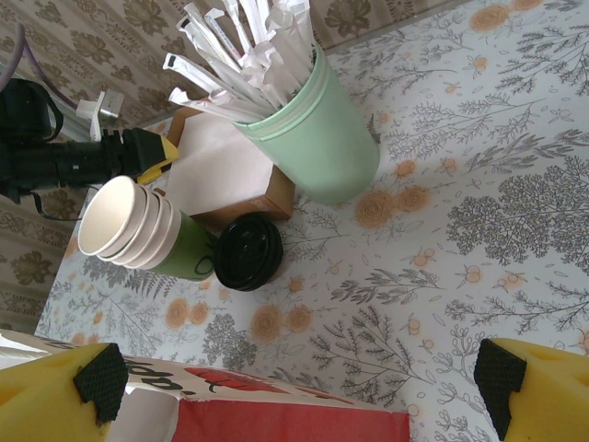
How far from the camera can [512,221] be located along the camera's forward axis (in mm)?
316

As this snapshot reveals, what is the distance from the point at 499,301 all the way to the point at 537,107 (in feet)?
0.641

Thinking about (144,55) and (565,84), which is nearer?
(565,84)

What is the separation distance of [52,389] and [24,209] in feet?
2.670

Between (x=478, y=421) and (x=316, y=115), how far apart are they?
10.80 inches

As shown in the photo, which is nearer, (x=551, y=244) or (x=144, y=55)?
(x=551, y=244)

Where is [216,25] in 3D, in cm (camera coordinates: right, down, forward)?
(-7.3, -17.7, 32.2)

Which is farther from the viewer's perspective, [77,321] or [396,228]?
[77,321]

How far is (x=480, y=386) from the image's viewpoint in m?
0.094

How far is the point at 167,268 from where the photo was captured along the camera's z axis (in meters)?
0.403

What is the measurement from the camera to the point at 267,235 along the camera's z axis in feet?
1.326

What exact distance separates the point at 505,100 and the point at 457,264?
18.1cm

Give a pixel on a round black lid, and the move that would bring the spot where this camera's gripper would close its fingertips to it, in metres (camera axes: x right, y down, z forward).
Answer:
(247, 251), offset (-0.061, 0.002, 0.340)

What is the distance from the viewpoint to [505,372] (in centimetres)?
8.2

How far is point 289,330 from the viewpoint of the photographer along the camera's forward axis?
38.4 centimetres

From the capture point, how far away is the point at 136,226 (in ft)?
1.144

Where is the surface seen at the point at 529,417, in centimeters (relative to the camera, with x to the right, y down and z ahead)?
(4.9, 4.1, 7.4)

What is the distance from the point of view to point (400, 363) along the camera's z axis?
31.5 cm
